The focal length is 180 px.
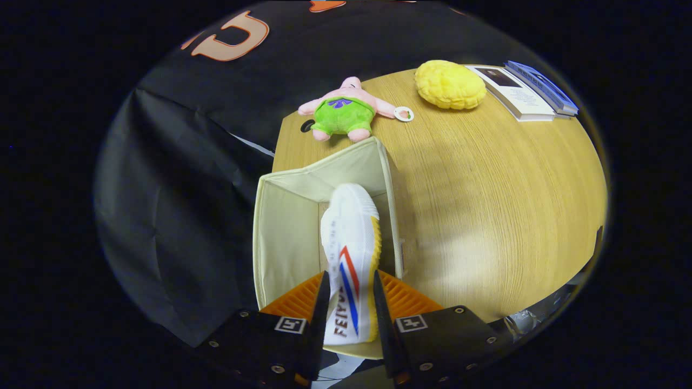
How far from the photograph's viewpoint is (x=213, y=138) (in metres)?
0.631

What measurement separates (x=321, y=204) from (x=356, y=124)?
197 mm

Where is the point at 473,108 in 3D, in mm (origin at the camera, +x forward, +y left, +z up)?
(253, -257, 223)

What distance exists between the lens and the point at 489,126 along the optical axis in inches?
9.15

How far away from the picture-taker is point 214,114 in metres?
0.596

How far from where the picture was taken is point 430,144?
287 mm

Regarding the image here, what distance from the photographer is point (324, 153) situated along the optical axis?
0.405 meters

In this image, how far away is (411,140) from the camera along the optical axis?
305mm

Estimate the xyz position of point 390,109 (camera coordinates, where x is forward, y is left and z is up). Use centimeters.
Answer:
(32.3, -8.4, 22.5)

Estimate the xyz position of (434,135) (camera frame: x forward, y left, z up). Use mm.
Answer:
(285, -157, 142)

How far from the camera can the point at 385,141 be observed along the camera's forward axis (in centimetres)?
32.9

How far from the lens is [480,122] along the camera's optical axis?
0.242m

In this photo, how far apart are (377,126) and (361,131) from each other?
5.8cm

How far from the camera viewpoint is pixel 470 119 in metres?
0.254
